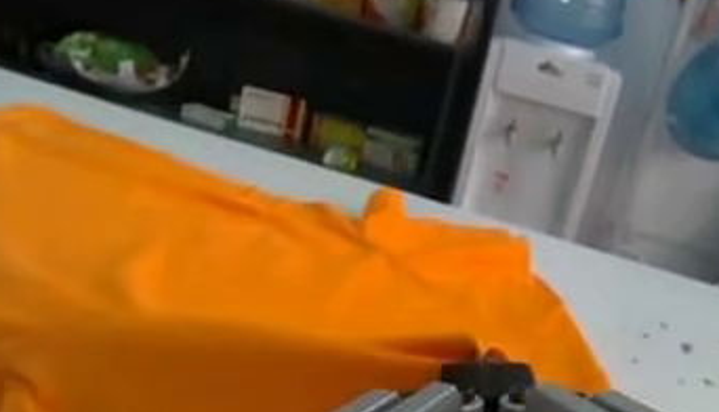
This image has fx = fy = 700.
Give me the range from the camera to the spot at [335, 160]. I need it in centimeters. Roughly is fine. 178 centimeters
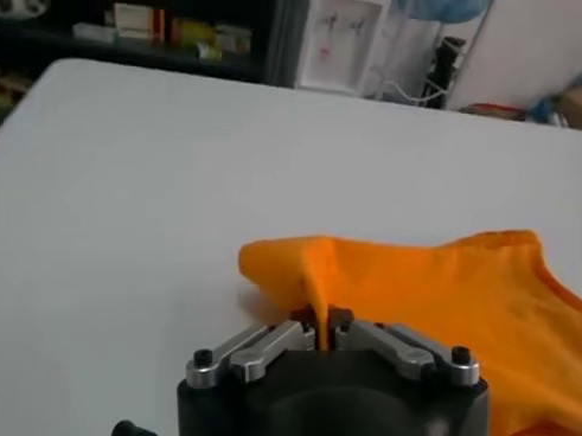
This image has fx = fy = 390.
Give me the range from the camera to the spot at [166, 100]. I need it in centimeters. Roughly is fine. 47 centimeters
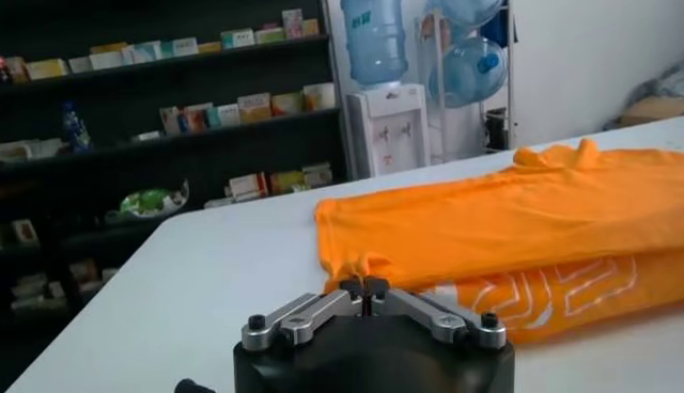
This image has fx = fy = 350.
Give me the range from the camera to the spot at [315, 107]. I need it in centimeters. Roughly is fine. 160 centimeters
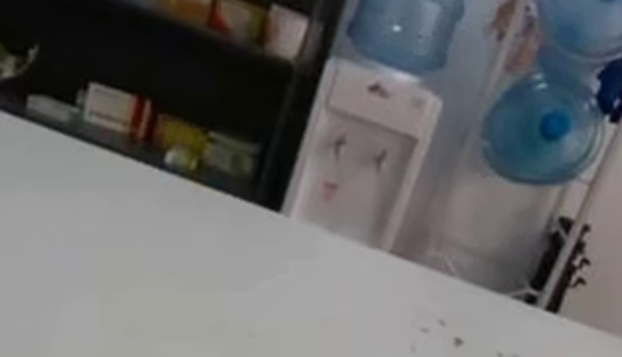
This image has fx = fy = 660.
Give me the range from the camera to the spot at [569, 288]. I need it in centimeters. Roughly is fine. 193 centimeters
